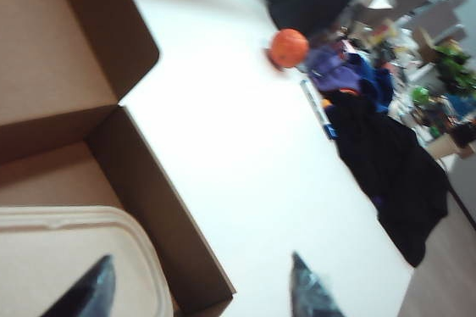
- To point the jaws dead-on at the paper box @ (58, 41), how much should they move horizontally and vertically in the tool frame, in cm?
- 14.1cm to the left, 2.2cm down
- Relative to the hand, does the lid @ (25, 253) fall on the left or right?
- left
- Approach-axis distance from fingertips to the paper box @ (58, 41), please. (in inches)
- 9.4in
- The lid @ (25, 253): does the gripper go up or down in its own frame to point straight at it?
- down
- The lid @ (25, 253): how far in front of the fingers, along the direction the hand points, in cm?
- 9.6cm
